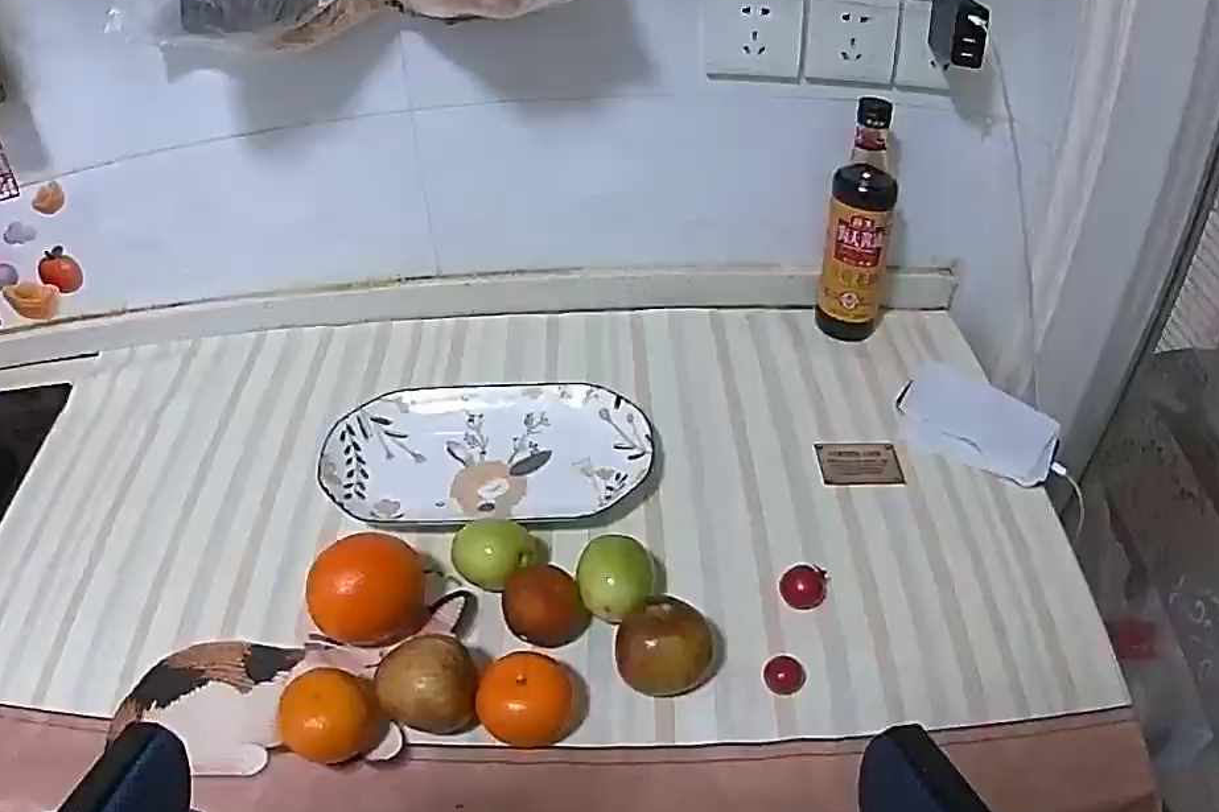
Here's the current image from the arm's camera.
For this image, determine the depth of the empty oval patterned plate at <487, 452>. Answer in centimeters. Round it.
Around 70 centimeters.
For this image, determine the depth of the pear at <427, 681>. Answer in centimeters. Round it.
Around 50 centimeters.
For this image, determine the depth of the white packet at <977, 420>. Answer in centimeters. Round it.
Around 67 centimeters.
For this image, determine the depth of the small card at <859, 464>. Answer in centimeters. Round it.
Around 67 centimeters.
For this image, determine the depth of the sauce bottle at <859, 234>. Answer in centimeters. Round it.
Around 69 centimeters.
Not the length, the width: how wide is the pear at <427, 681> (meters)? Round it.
Around 0.07 meters.
